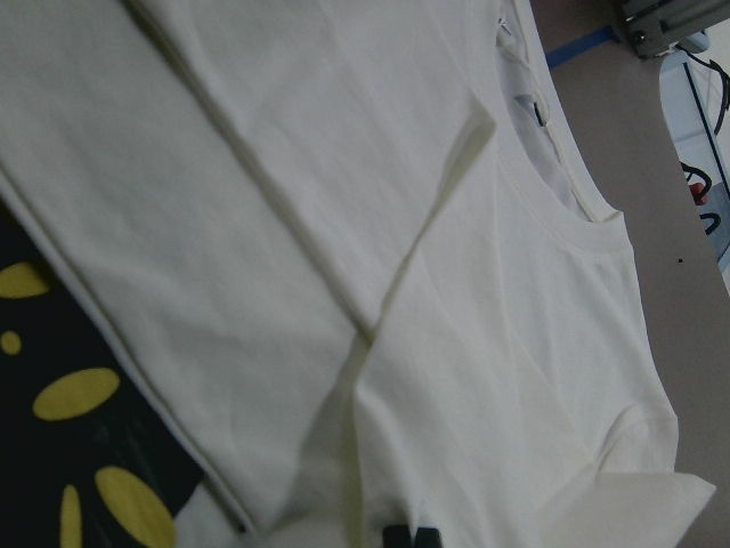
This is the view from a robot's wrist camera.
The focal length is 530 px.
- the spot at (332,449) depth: 174mm.
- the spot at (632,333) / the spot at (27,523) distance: 321mm.
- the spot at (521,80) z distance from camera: 296mm.
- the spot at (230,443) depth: 152mm.
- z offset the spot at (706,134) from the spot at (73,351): 646mm.
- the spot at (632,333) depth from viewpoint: 328mm.
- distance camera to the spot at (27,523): 120mm.
